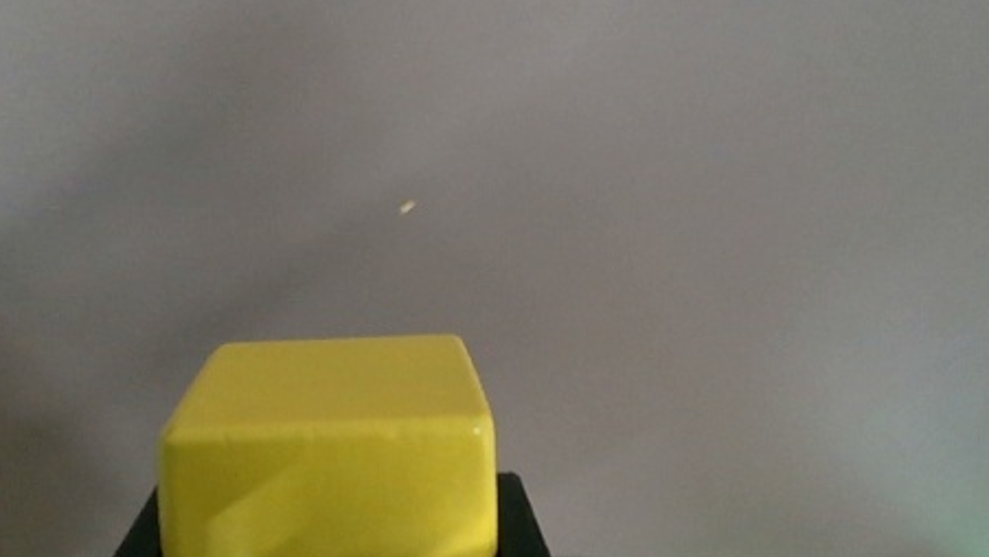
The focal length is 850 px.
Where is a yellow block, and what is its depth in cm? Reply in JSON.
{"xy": [327, 468], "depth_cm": 12.3}
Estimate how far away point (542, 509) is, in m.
0.508
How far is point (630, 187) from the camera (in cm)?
42.8
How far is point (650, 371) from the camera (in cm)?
47.4
